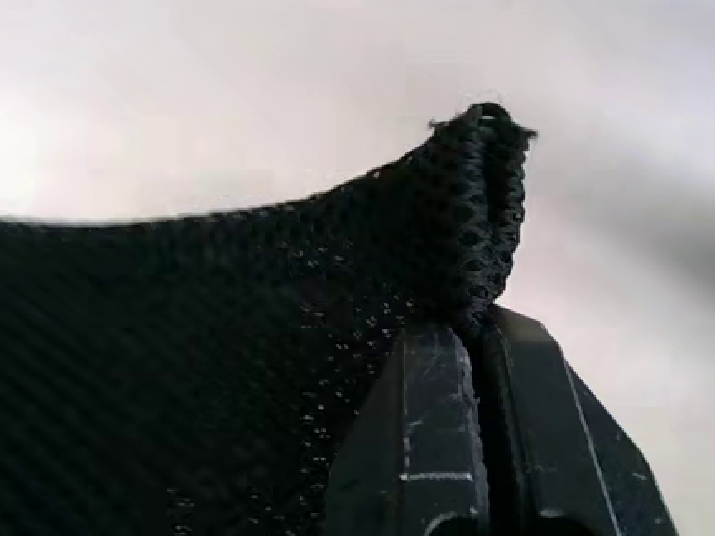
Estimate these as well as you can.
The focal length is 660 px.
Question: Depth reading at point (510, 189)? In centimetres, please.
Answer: 9.2

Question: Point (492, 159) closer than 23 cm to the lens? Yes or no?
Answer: yes

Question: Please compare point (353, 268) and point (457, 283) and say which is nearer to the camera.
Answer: point (457, 283)

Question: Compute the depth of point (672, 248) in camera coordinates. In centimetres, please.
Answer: 19.4

